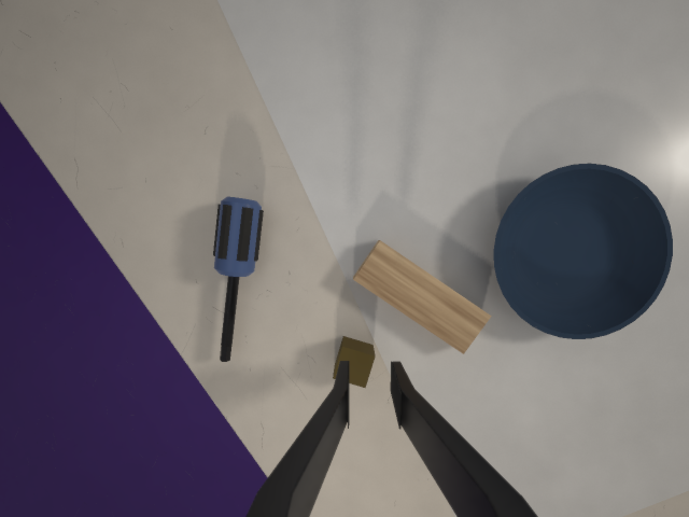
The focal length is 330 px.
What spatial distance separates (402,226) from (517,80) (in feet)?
0.372

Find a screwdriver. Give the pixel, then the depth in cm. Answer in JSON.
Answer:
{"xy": [236, 254], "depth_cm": 19.1}

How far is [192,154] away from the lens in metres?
0.211

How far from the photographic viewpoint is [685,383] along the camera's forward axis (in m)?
0.215

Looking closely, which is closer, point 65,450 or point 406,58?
point 406,58

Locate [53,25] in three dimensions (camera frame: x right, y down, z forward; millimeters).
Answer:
(-183, -147, 208)

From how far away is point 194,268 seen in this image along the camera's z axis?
21.7cm

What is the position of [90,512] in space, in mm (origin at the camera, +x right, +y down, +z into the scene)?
(-796, 796, 1035)

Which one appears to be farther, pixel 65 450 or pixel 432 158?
pixel 65 450

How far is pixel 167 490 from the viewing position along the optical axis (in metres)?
1.024

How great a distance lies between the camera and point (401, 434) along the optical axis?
8.74 inches

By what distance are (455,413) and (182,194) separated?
0.230 metres

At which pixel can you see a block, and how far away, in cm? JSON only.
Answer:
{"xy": [357, 359], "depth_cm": 19.8}

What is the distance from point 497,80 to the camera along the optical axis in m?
0.203

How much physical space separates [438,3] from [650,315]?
0.237 metres

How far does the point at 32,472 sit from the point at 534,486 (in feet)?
4.788

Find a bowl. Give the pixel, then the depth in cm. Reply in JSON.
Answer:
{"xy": [582, 251], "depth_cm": 20.6}

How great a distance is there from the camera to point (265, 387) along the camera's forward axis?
22.2cm

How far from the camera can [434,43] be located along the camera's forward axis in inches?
7.98
